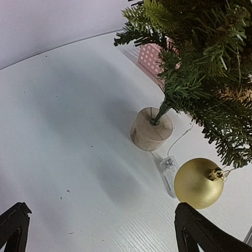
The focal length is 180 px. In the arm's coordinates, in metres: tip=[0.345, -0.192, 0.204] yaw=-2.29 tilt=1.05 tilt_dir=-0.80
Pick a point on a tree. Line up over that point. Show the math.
Tree: at (202, 68)
Going straight down, the gripper lands at: (86, 225)
Gap right in the image ≈ 0.071 m
Gap up in the image ≈ 0.092 m
Image right, in the arm's axes = (cos(yaw), sin(yaw)) = (cos(-2.29), sin(-2.29)) = (-0.659, -0.752)
Image up, in the arm's axes = (-sin(yaw), cos(yaw)) = (0.752, -0.659)
Move = gap right × image right + gap up × image up = 0.071 × (-0.659, -0.752) + 0.092 × (0.752, -0.659) = (0.022, -0.114) m
New position = tip + move = (0.345, -0.192) + (0.022, -0.114) = (0.367, -0.306) m
Distance to move = √(0.022² + (-0.114)²) = 0.116 m
Lined up already (within 0.02 m)? 0.116 ≥ 0.02, so no
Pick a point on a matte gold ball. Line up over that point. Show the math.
Matte gold ball: at (198, 183)
Going straight down, the gripper lands at: (86, 225)
Gap right in the image ≈ 0.096 m
Gap up in the image ≈ 0.027 m
Image right, in the arm's axes = (cos(yaw), sin(yaw)) = (cos(-2.29), sin(-2.29)) = (-0.659, -0.752)
Image up, in the arm's axes = (-sin(yaw), cos(yaw)) = (0.752, -0.659)
Move = gap right × image right + gap up × image up = 0.096 × (-0.659, -0.752) + 0.027 × (0.752, -0.659) = (-0.043, -0.090) m
New position = tip + move = (0.345, -0.192) + (-0.043, -0.090) = (0.302, -0.282) m
Distance to move = √((-0.043)² + (-0.090)²) = 0.100 m
Lined up already (within 0.02 m)? 0.100 ≥ 0.02, so no
